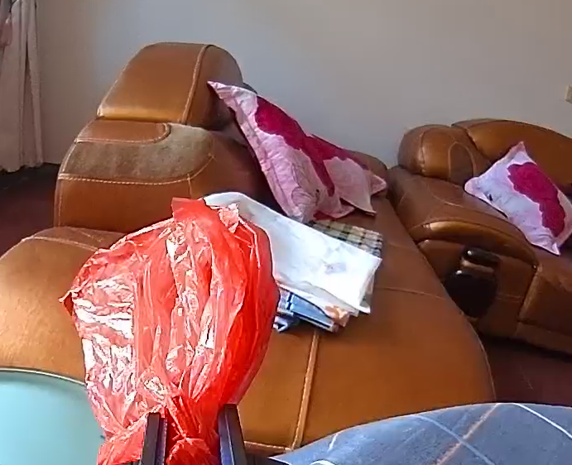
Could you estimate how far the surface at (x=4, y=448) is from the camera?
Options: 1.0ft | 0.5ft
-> 1.0ft
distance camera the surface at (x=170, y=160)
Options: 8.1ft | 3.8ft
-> 3.8ft
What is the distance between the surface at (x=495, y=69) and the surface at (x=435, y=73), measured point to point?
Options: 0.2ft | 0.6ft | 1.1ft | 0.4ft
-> 1.1ft
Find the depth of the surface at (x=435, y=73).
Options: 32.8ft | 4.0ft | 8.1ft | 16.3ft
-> 8.1ft
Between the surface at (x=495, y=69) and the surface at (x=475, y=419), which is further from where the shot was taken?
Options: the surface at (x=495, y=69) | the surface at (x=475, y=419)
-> the surface at (x=495, y=69)
